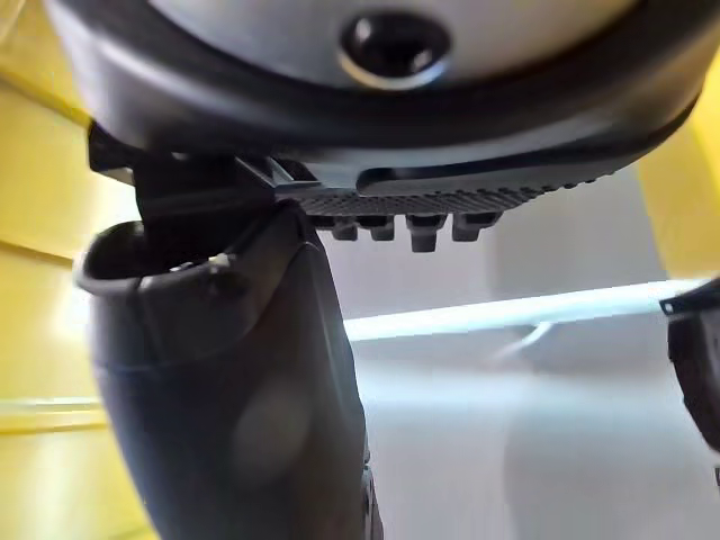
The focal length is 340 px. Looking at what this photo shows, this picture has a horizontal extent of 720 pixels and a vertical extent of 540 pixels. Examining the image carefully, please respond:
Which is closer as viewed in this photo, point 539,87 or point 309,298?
point 539,87

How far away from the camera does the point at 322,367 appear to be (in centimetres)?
7.5

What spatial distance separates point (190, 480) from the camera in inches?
2.55

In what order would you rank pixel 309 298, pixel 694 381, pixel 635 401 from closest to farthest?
pixel 309 298, pixel 694 381, pixel 635 401

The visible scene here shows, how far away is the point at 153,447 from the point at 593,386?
223 mm

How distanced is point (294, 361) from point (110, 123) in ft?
0.17

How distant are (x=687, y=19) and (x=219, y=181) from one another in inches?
2.97

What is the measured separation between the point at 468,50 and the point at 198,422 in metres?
0.07

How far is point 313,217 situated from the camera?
9.5 centimetres

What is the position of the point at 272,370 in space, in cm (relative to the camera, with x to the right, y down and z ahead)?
(-1.8, 1.8, 6.5)

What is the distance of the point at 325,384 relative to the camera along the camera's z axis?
0.07m

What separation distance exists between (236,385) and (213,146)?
0.04 meters

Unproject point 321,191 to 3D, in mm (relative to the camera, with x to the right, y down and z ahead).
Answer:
(-10, -19, 75)

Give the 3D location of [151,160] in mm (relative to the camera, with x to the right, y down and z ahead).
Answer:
(-40, -21, 63)

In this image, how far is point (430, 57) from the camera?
0.05m

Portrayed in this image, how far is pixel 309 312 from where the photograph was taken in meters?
0.07

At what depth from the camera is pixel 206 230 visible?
64 millimetres

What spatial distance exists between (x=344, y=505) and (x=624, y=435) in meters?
0.19

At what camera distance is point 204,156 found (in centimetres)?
6.2

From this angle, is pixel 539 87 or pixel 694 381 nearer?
pixel 539 87

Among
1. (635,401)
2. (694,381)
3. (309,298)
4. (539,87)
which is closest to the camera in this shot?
(539,87)

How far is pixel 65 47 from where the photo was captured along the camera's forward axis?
1.90 inches

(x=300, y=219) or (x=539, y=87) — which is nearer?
(x=539, y=87)
